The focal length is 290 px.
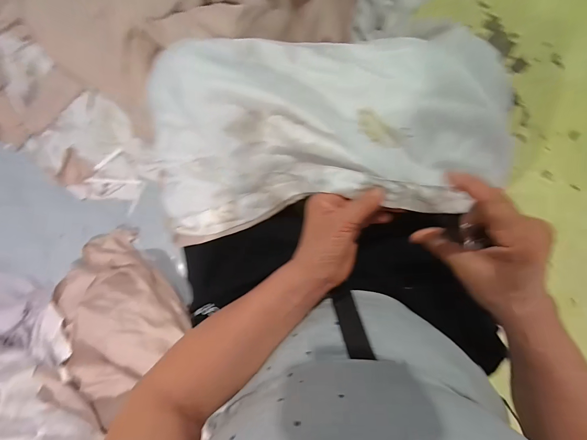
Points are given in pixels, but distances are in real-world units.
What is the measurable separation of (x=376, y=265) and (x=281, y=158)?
0.18 m

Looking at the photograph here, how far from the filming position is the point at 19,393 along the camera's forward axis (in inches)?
30.37

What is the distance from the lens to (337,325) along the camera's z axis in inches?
11.85

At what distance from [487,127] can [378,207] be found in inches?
5.63

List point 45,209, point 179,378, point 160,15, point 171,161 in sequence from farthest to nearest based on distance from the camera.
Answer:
point 45,209 > point 160,15 > point 171,161 > point 179,378

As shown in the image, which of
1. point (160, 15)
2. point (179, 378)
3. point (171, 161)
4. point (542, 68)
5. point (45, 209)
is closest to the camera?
point (179, 378)

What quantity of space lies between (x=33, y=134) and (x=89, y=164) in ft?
0.54

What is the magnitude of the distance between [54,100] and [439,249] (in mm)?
942

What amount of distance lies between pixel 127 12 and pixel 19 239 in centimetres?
70.6

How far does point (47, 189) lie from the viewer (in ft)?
2.69

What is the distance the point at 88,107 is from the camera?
742 mm

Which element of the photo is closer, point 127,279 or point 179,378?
point 179,378

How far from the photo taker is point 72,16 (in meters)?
0.65

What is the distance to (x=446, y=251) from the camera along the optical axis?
26.1 cm

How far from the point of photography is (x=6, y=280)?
33.93 inches

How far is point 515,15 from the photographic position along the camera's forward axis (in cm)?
71.7

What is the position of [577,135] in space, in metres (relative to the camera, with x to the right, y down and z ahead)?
(0.736, -0.219, 0.757)

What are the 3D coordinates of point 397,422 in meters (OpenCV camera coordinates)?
(0.071, 0.138, 0.200)

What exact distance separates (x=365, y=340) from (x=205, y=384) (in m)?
0.16

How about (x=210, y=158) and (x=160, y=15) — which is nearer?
(x=210, y=158)

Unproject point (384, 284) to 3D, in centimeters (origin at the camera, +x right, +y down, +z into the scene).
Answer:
(11.3, 8.0, 36.3)

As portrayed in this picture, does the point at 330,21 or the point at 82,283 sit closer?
the point at 330,21

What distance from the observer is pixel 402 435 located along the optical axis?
191 millimetres
